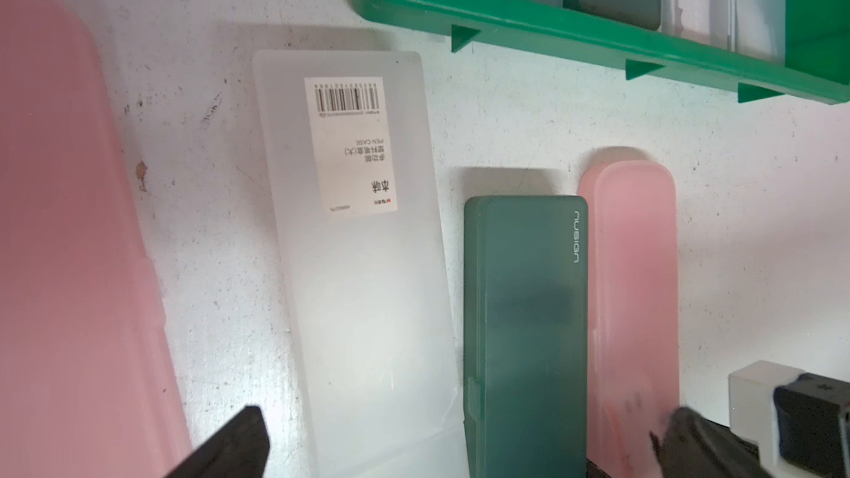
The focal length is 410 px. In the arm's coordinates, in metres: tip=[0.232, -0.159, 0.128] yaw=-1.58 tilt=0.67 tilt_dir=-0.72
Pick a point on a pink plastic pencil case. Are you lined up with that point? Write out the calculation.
Pink plastic pencil case: pixel (627, 190)
Going straight down, the gripper lands at: (363, 327)
Error right in the image ≈ 0.168 m
Error up in the image ≈ 0.058 m
Image right, in the arm's axes = (cos(yaw), sin(yaw)) = (cos(-1.58), sin(-1.58)) = (-0.009, -1.000)
Image up, in the arm's axes = (-sin(yaw), cos(yaw)) = (1.000, -0.009)
Move = error right × image right + error up × image up = 0.168 × (-0.009, -1.000) + 0.058 × (1.000, -0.009) = (0.056, -0.169) m
New position = tip + move = (0.232, -0.159) + (0.056, -0.169) = (0.288, -0.328) m
Length of the move = √(0.056² + (-0.169)²) = 0.178 m
Lined up (within 0.02 m)? 0.178 ≥ 0.02, so no
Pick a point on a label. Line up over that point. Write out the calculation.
Label: pixel (345, 101)
Going straight down, the gripper lands at: (363, 327)
Error right in the image ≈ -0.010 m
Error up in the image ≈ 0.089 m
Image right, in the arm's axes = (cos(yaw), sin(yaw)) = (cos(-1.58), sin(-1.58)) = (-0.009, -1.000)
Image up, in the arm's axes = (-sin(yaw), cos(yaw)) = (1.000, -0.009)
Move = error right × image right + error up × image up = -0.010 × (-0.009, -1.000) + 0.089 × (1.000, -0.009) = (0.089, 0.009) m
New position = tip + move = (0.232, -0.159) + (0.089, 0.009) = (0.321, -0.150) m
Length of the move = √(0.089² + 0.009²) = 0.089 m
Lined up to begin with (within 0.02 m)? 0.089 ≥ 0.02, so no
